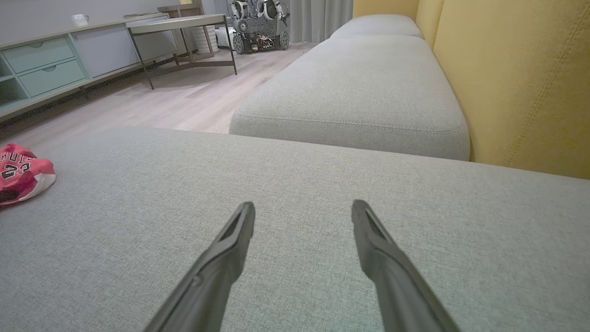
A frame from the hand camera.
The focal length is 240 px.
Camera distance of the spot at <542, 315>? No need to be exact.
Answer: Approximately 14 cm.
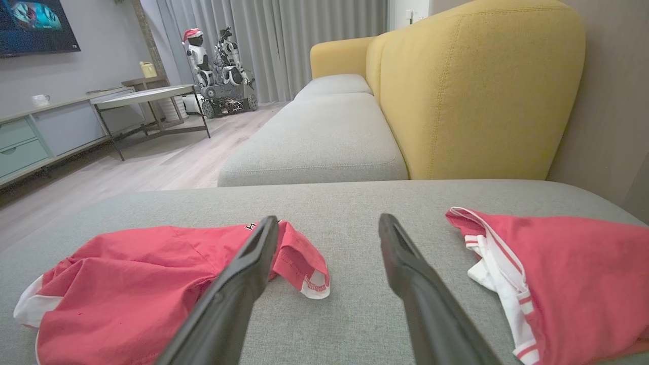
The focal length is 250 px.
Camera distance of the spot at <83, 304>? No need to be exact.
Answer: Approximately 25 cm.
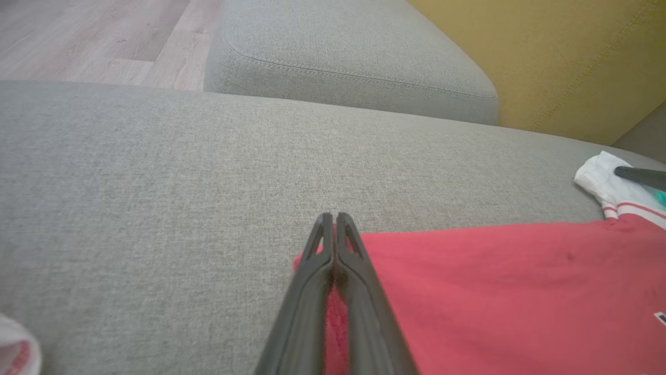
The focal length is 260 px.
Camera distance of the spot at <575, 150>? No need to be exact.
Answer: Approximately 31 cm.
